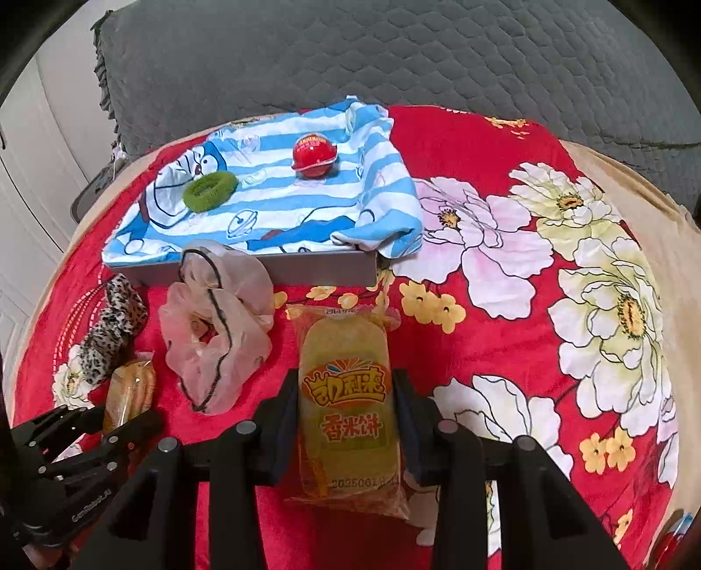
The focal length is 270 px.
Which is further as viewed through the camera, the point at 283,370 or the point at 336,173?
the point at 336,173

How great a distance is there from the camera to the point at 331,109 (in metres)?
0.28

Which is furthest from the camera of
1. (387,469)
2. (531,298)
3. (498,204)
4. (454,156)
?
(454,156)

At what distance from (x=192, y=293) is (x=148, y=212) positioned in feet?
0.70

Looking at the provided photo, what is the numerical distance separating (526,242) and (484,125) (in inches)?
10.10

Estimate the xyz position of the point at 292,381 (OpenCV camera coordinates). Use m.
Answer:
(-0.023, 0.031, 0.105)

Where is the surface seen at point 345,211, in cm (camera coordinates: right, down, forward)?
(-0.3, -8.6, 23.3)

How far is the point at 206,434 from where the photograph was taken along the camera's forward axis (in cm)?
14.6

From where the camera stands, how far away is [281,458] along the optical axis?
7.0 cm

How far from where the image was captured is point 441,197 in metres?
0.23

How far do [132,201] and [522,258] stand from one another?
1.812 ft

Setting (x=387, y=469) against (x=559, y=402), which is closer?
(x=387, y=469)

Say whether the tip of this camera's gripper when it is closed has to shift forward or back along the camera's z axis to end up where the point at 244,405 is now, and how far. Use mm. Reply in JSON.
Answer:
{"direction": "forward", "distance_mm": 26}

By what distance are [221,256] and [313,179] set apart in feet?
0.54

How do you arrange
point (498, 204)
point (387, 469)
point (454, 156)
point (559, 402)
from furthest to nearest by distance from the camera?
point (454, 156) > point (498, 204) > point (559, 402) > point (387, 469)

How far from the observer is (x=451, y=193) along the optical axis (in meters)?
0.23

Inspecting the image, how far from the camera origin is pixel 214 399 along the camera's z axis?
137 millimetres

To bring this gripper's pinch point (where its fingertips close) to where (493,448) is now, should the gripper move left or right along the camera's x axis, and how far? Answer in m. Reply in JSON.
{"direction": "right", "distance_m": 0.045}

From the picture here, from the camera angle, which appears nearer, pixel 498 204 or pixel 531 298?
pixel 531 298

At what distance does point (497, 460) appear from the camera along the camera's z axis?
63mm

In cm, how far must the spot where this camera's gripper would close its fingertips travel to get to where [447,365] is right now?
5.8

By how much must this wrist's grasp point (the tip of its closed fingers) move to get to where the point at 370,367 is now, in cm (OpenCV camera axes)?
(0.7, -1.2, -2.4)

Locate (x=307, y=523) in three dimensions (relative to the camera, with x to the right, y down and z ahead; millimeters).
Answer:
(-23, 122, 113)

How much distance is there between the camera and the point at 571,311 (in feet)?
0.48

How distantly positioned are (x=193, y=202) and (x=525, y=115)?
65.5 cm

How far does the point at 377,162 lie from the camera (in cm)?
20.2

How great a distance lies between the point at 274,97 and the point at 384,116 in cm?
37.6
